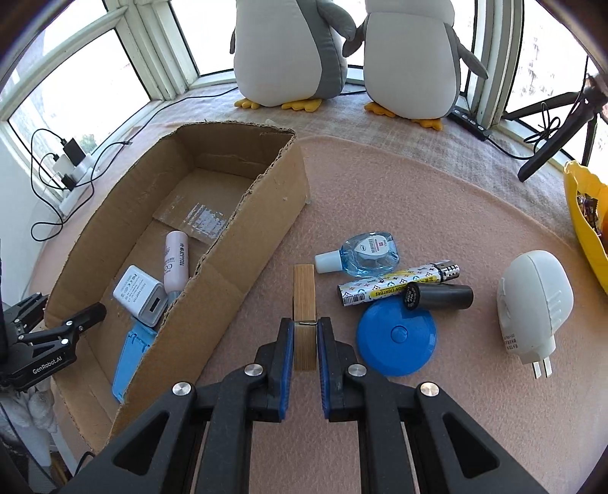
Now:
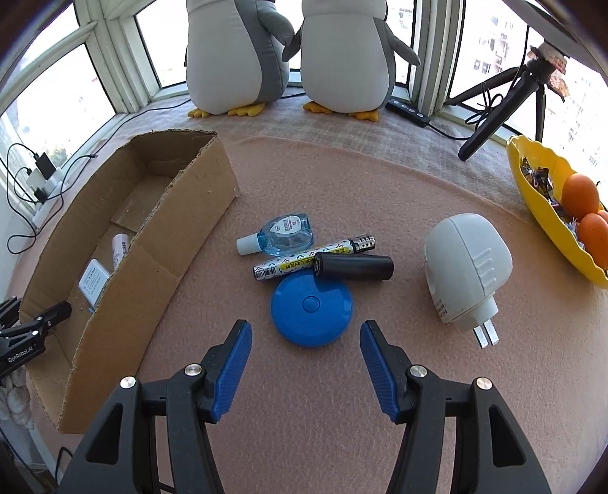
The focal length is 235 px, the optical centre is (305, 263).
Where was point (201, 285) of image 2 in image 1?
[271, 303]
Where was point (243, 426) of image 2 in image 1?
[313, 453]
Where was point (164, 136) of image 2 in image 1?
[220, 128]
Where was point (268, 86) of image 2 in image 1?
[327, 81]
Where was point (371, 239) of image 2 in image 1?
[456, 268]
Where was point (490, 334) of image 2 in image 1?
[546, 368]
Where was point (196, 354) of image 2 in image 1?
hidden
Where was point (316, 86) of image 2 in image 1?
[381, 87]
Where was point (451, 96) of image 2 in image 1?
[508, 110]
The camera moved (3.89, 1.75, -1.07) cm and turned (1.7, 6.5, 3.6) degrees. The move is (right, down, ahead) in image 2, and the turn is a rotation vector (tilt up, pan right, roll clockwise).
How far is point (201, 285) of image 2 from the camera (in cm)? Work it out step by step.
Same point in image 1: (271, 303)
Lens distortion: too large to triangulate
Depth by eye ≈ 16.5 cm
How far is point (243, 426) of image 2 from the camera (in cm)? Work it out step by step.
Same point in image 1: (313, 453)
Lens distortion: too large to triangulate
Depth by eye ≈ 11.7 cm
